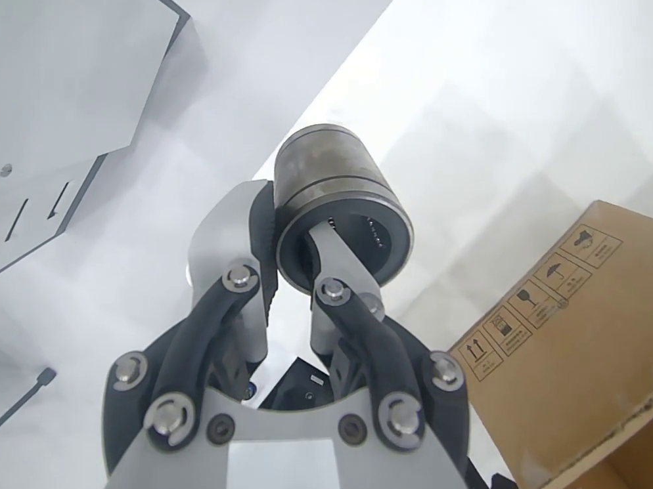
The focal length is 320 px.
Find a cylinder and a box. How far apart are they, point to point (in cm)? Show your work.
Cylinder: at (330, 178), depth ≈ 12.3 cm
Box: at (601, 373), depth ≈ 22.2 cm
Offset across the image ≈ 25.9 cm
Depth offset = 22.2 - 12.3 = 9.9 cm
Total distance = √(offset across the image² + depth offset²) = √(25.9² + 9.9²) = 27.7 cm
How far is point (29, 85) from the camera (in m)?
0.394
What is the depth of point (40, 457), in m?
1.356
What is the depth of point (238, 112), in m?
0.849
